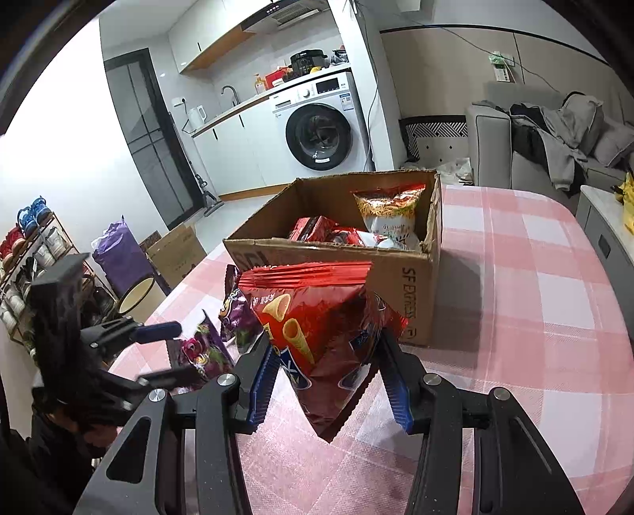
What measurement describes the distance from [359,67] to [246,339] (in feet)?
5.799

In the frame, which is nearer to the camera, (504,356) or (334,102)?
(504,356)

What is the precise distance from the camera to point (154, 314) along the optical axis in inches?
15.75

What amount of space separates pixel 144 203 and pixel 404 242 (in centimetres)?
195.3

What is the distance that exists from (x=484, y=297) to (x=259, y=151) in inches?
91.41

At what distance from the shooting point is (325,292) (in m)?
0.087

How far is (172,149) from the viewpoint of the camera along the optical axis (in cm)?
212.5

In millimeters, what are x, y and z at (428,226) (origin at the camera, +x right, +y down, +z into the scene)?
(79, -37, 177)

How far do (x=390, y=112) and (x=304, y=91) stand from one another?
2.185ft

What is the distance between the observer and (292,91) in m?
1.437

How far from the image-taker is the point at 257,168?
7.222ft

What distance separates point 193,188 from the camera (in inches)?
99.00

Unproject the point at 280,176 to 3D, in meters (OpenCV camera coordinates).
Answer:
(-0.454, -0.926, 2.148)

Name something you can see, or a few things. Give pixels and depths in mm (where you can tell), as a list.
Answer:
- sofa (490,148): 968 mm
- washing machine (319,135): 1688 mm
- box (404,277): 171 mm
- shoe rack (28,246)
- red chip bag (313,317): 86 mm

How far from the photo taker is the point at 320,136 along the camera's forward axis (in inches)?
66.92

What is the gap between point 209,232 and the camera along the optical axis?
2162 mm

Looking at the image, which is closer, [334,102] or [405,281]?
[405,281]

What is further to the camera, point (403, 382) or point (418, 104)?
point (418, 104)
